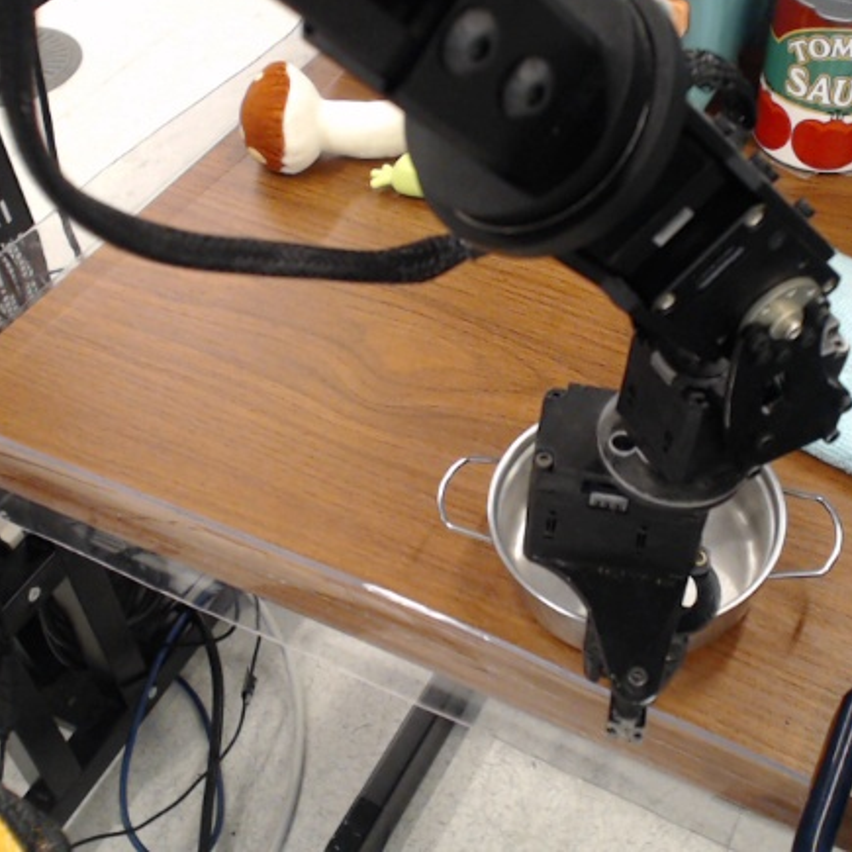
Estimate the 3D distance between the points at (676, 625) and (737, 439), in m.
0.09
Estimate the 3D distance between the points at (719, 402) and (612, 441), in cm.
3.9
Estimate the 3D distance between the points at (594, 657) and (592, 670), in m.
0.009
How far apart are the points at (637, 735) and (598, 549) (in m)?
0.05
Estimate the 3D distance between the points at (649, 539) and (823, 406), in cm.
6.2
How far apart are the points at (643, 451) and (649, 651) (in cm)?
5.6
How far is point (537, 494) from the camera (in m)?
0.31
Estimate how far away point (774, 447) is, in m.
0.28
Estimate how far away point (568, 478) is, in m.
0.30
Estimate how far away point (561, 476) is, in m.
0.30
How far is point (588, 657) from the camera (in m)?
0.34
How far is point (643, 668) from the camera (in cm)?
31.0
